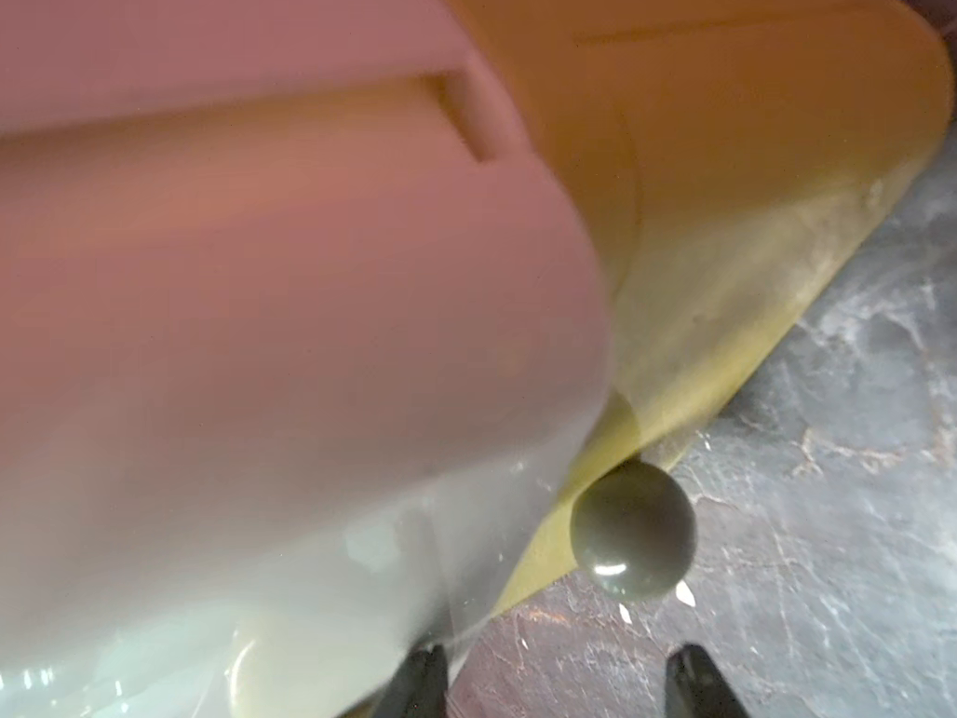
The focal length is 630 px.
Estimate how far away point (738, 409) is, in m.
0.155
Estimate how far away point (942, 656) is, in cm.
12.5
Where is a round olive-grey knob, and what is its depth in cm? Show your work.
Pixel: (634, 508)
Opposite edges: (590, 577), (679, 488)
Apparent size = √((679 - 590)² + (577 - 488)²) = 126 px
Real size ≈ 2.7 cm
Distance from the camera = focal length · real size / apparent size = 630 · 2.7 / 126 = 13.5 cm
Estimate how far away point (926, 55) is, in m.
0.089
